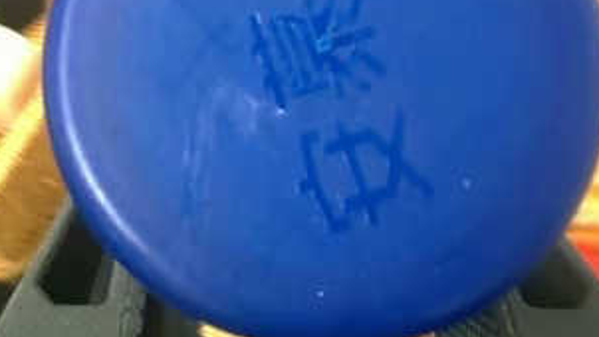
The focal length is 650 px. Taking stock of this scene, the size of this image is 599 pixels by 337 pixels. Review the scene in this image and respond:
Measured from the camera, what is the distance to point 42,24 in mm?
400

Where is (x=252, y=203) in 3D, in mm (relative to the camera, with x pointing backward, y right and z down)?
(-69, -5, 4)

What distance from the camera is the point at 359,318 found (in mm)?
69

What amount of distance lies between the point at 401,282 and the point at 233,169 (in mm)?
21

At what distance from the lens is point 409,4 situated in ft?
0.241

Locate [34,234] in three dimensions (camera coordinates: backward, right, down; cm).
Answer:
(-31.8, -13.5, 3.4)

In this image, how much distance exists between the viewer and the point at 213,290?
6.8cm

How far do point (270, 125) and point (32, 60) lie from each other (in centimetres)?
30.1

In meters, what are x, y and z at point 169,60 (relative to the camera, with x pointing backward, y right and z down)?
(-0.071, -0.015, -0.012)

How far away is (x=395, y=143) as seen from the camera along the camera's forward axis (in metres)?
0.071

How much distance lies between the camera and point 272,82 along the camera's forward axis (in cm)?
7.1

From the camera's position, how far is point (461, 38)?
73 millimetres

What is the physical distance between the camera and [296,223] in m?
0.069

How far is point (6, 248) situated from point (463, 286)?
0.926ft

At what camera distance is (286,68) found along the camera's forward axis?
0.072 metres
